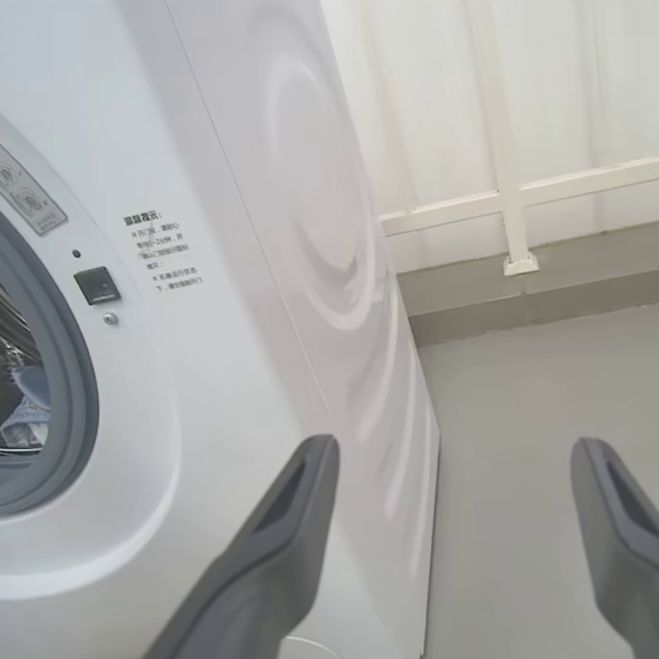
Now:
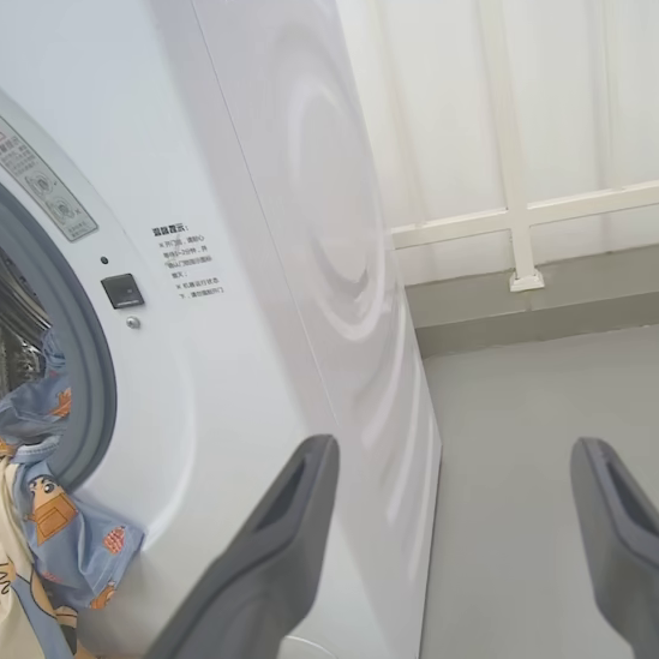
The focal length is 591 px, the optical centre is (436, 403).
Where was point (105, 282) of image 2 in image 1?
[78, 277]
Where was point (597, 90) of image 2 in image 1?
[586, 65]
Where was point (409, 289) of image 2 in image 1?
[401, 277]
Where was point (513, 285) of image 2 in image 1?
[507, 268]
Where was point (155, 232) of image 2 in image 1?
[127, 221]
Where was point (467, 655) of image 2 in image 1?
[473, 648]
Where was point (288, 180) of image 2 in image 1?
[268, 163]
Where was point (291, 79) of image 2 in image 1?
[267, 57]
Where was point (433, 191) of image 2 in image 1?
[423, 175]
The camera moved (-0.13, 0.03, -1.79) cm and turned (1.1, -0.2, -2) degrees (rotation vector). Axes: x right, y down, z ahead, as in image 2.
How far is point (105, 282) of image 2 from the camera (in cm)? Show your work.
Match in image 1: (78, 277)
Lens distortion: small
Corrected for the turn = (78, 277) rotated by (-1.1, 0.2, 2) degrees = (87, 277)
Disparity in x = 87 - 105 = -18 px
Pixels from centre = 87 - 436 = -349 px
Depth = (focal length · move right - pixels from centre · move ahead) / disparity = (591 · (-0.13) - (-349) · (-1.79)) / (-18) = (-76.83 - 624.71) / (-18) = -701.54 / (-18) = 39.0 cm
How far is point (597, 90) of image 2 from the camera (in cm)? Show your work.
Match in image 1: (586, 65)
Lens distortion: small
Corrected for the turn = (586, 65) rotated by (-1.1, 0.2, 2) degrees = (598, 85)
Disparity in y = 85 - 90 = -5 px, too small to triangulate
Depth ≈ 115.8 cm
